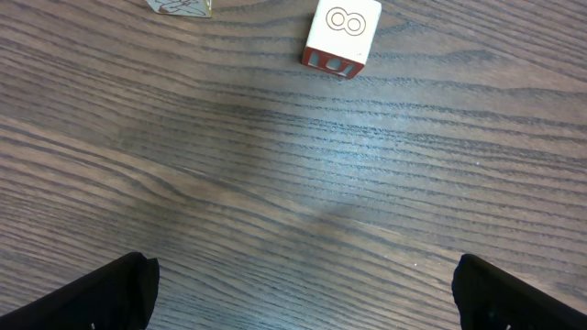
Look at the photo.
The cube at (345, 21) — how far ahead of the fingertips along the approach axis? About 8.4 centimeters
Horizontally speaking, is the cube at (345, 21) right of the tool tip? Yes
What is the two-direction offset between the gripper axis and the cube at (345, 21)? 2.4 centimeters right / 7.2 centimeters up
